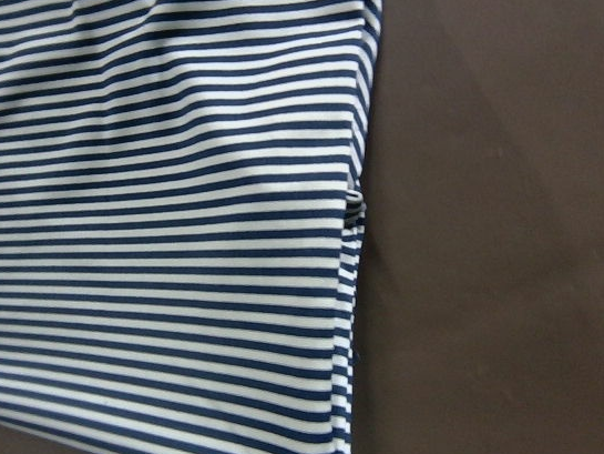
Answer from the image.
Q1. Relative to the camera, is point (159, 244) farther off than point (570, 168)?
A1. Yes

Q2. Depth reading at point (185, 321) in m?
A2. 0.230 m

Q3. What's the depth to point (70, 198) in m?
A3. 0.259 m

